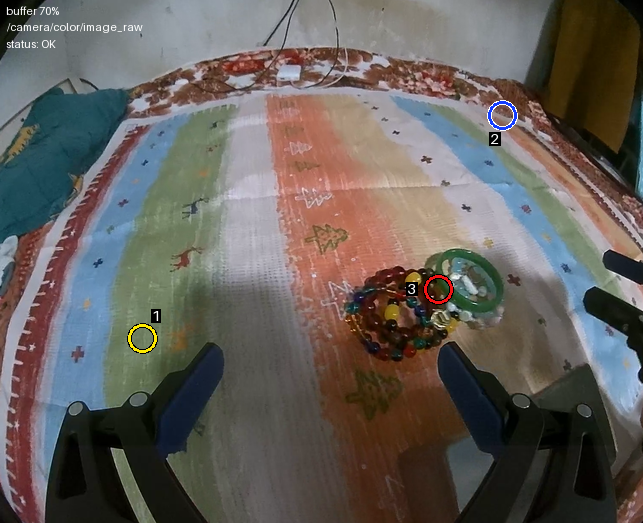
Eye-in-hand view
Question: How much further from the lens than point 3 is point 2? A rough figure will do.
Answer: 468 mm

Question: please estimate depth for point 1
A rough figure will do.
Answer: 181 mm

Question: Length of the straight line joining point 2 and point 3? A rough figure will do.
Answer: 916 mm

